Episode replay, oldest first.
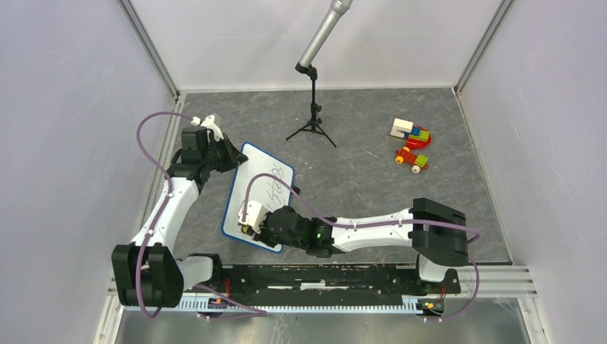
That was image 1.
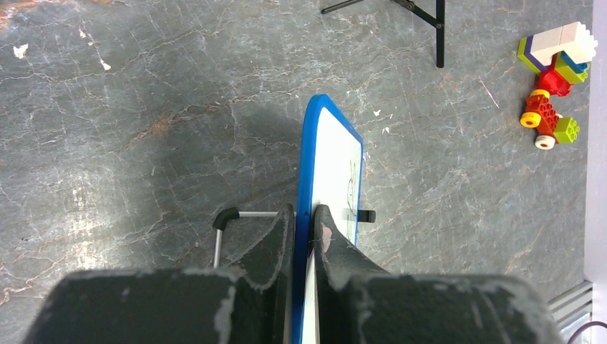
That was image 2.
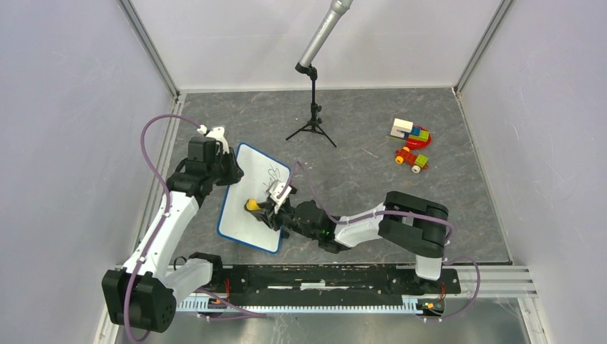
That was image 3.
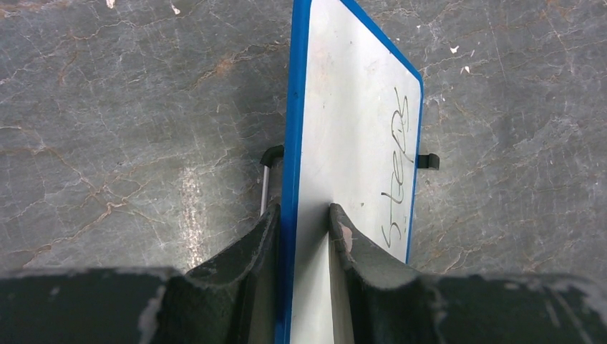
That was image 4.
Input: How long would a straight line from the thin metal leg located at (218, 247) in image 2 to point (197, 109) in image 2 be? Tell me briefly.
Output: approx 0.120 m
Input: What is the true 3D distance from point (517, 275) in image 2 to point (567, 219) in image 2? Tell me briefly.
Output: Around 0.201 m.
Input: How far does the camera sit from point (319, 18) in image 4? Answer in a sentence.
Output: Its depth is about 0.122 m.
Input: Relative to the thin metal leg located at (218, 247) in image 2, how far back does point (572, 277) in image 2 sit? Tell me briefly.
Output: Roughly 0.378 m.
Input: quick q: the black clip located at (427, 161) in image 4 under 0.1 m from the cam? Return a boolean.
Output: False
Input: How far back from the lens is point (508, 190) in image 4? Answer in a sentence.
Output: I'd say 0.349 m.
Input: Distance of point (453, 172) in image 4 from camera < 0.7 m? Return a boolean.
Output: True
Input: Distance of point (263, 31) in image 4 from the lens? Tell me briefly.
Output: Close to 0.270 m.
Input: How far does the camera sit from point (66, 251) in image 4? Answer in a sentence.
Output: I'd say 0.250 m.
